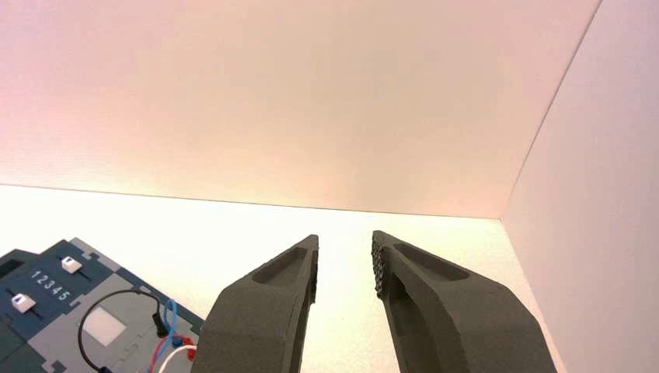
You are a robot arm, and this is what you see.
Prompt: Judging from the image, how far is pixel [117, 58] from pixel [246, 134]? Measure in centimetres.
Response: 21.4 centimeters.

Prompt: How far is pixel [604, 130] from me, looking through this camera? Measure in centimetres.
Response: 37.1 centimeters.

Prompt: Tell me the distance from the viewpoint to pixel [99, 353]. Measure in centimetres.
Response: 33.1 centimeters.

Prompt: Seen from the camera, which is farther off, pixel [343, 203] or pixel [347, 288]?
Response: Pixel [343, 203].

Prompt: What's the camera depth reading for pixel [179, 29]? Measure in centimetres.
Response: 45.0 centimeters.

